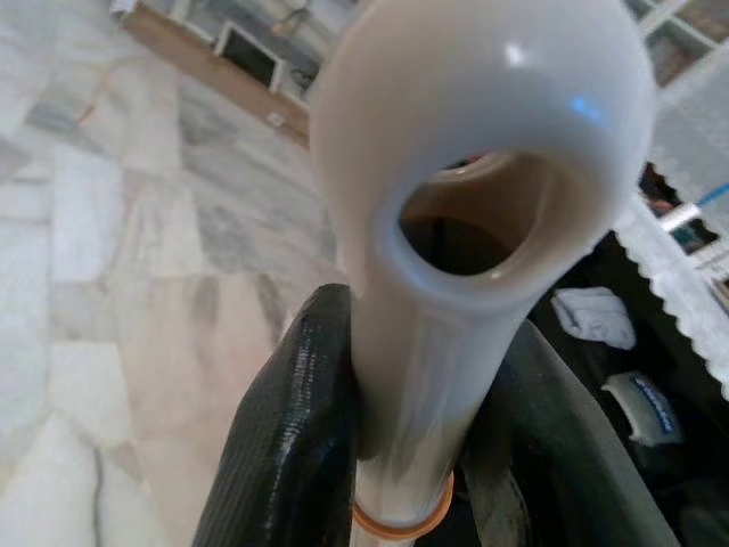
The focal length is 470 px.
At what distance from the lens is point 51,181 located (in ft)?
3.033

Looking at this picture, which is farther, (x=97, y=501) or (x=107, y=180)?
(x=107, y=180)

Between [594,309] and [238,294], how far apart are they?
91.3cm

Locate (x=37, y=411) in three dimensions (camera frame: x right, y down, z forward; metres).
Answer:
(-0.507, 0.213, 0.701)

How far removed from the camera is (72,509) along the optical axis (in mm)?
661

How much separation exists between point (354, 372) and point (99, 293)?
0.945m

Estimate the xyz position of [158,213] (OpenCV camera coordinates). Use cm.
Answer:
(-48.9, -13.4, 107.1)

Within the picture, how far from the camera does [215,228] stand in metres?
1.175

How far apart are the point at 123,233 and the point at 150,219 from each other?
0.274 ft

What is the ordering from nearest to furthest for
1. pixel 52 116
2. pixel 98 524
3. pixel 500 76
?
pixel 500 76, pixel 98 524, pixel 52 116

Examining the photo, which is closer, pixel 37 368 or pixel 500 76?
pixel 500 76

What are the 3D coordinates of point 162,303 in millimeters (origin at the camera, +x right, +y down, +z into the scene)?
(-422, 65, 940)

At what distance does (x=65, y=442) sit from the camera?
0.701 metres

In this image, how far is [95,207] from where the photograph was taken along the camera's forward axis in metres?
0.958

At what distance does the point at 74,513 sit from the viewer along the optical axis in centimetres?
66.1

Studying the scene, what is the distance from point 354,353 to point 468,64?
0.040 meters

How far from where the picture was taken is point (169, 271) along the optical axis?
0.995 meters

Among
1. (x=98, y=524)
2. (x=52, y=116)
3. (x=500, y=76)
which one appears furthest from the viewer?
(x=52, y=116)

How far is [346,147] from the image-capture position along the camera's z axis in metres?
0.065

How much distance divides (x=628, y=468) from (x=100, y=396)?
879 mm

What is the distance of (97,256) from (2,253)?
146mm

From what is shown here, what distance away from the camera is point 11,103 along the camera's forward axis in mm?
962

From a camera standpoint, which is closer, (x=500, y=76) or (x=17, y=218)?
(x=500, y=76)
